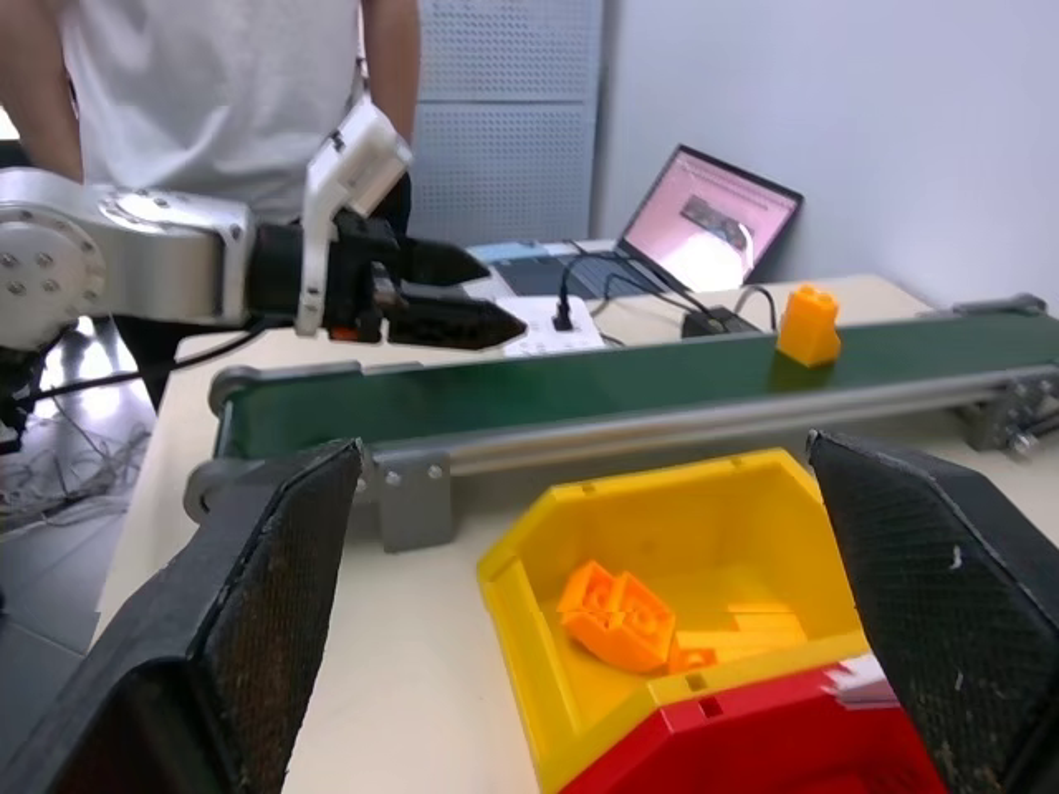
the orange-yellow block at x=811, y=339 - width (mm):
39
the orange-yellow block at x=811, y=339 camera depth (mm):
447
